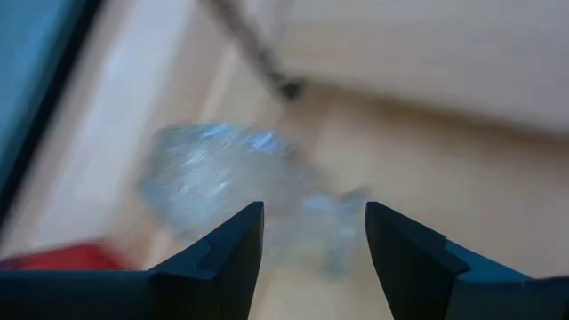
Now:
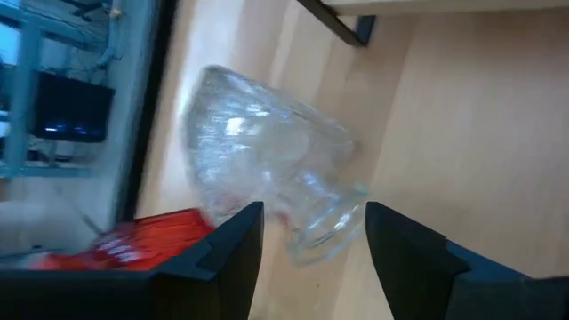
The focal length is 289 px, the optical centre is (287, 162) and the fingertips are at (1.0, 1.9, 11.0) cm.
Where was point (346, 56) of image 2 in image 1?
[274, 110]
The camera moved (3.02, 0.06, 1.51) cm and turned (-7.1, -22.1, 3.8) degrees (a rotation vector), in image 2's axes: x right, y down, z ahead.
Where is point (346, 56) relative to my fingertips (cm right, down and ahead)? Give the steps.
Match in image 1: (274, 110)
Lens distortion: small
With the camera's turn undone = (274, 110) rotated by (7.1, 22.1, -3.8) degrees = (386, 64)
Shift in x = 386 - 346 = 40 px
Pixels from centre = 386 - 287 = 99 px
Depth = (focal length · move right - pixels from centre · move ahead) / shift = (289 · 3.02 - 99 · 1.51) / 40 = (872.78 - 149.49) / 40 = 723.29 / 40 = 18.1 cm
Right of the camera = (x - centre x) · depth / focal length = (346 - 287) · 18.1 / 289 = 3.7 cm
Down from the camera = (y - centre y) · depth / focal length = (56 - 162) · 18.1 / 289 = -6.6 cm
From the fingertips = (right, down, depth) - fingertips = (3.7, -6.6, 18.1) - (1.0, 1.9, 11.0) = (2.7, -8.5, 7.1) cm
Between the fingers? no
